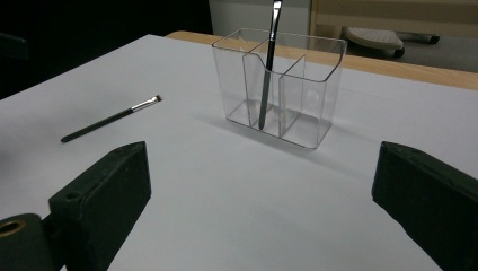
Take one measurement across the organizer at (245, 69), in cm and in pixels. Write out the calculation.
Physical size: about 11.3 cm
Opposite edges: (263, 132), (281, 33)
Size in pixels = sqrt((281 - 263)^2 + (132 - 33)^2) = 101 px
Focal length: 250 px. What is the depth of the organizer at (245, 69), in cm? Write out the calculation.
Distance = focal length * physical size / size in pixels = 250 * 11.3 / 101 = 28.0 cm
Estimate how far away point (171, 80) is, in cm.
43.5
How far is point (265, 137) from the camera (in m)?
0.296
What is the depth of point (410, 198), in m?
0.077
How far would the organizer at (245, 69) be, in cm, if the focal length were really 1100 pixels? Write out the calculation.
Distance = focal length * physical size / size in pixels = 1100 * 11.3 / 101 = 123.1 cm
